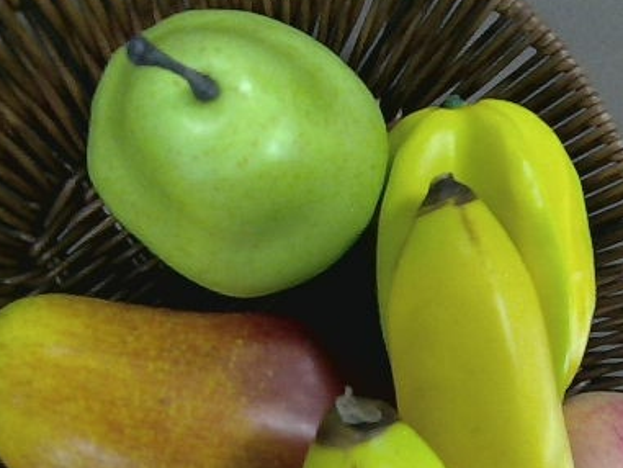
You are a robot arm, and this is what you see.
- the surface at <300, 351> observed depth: 19.4 centimeters
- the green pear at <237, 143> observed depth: 15.2 centimeters
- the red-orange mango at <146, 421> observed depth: 17.9 centimeters
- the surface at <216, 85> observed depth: 14.7 centimeters
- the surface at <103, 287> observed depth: 22.7 centimeters
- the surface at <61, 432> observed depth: 17.8 centimeters
